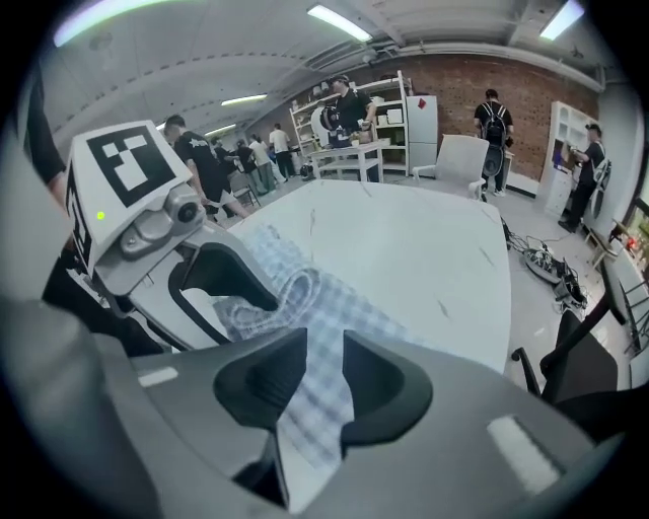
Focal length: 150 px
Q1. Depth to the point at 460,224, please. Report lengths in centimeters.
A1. roughly 26.1 centimeters

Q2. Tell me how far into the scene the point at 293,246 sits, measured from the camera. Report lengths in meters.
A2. roughly 0.309 meters

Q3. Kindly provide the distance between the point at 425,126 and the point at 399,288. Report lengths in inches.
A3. roughly 128.4 inches

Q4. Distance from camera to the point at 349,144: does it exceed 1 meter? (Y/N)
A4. Y

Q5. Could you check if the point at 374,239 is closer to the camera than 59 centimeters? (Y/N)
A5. Y

